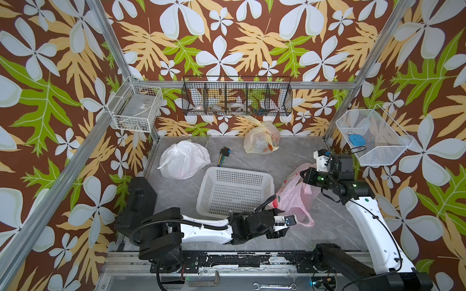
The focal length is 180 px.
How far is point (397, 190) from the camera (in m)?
0.715
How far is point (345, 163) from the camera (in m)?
0.560
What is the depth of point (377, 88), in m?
0.832
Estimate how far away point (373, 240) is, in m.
0.433
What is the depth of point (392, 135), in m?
0.740
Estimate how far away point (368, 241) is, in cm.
44.9
